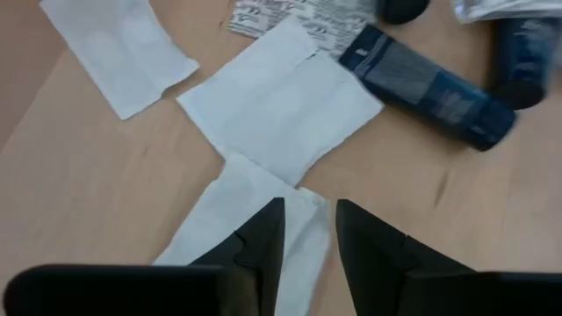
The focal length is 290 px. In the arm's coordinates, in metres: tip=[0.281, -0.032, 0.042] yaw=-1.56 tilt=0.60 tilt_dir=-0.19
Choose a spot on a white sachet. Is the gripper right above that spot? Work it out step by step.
White sachet: at (230, 204)
Spot straight below the gripper: (290, 216)
Error right in the image ≈ -0.033 m
Error up in the image ≈ 0.005 m
Image right, in the arm's axes = (cos(yaw), sin(yaw)) = (cos(-1.56), sin(-1.56)) = (0.011, -1.000)
Image up, in the arm's axes = (-sin(yaw), cos(yaw)) = (1.000, 0.011)
Move = error right · image right + error up · image up = -0.033 · (0.011, -1.000) + 0.005 · (1.000, 0.011) = (0.005, 0.033) m
Target = tip + move = (0.281, -0.032) + (0.005, 0.033) = (0.286, 0.001) m
Length of the move = √(0.005² + 0.033²) = 0.033 m
Lined up (within 0.02 m)? 0.033 ≥ 0.02, so no
